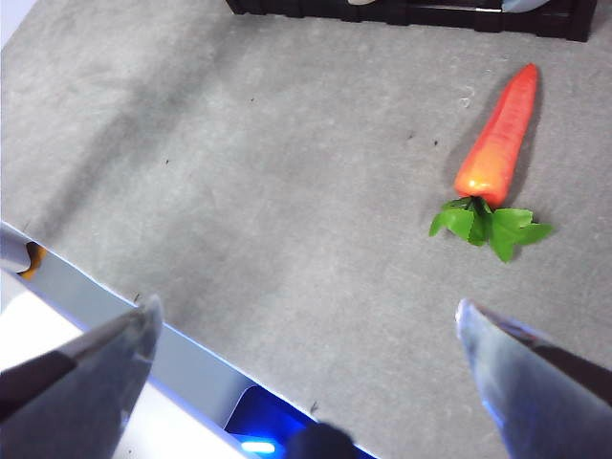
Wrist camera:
* **estimated depth of the table near column 240, row 172:** 0.45 meters
* **closest between the surface at column 547, row 314 and the surface at column 85, row 358:** the surface at column 85, row 358
* **the surface at column 420, row 210-the surface at column 72, row 360 closer to camera:** the surface at column 72, row 360
* **extra depth of the surface at column 398, row 128 over the surface at column 469, row 229:** 0.10 meters
